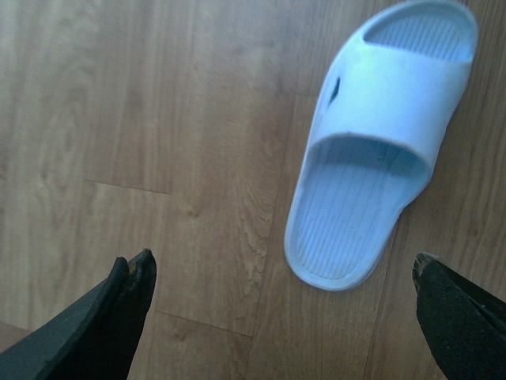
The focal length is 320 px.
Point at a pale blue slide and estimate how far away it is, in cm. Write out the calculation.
Location: (350, 197)
Edges: (314, 116), (434, 162)
Span in pixels = √((434 - 314)² + (162 - 116)²) = 129 px
Physical span ≈ 9.6 cm
Distance = focal length · physical span / span in pixels = 320 · 9.6 / 129 = 23.8 cm
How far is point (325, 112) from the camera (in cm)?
24.3
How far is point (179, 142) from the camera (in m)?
0.31
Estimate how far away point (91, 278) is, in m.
0.34
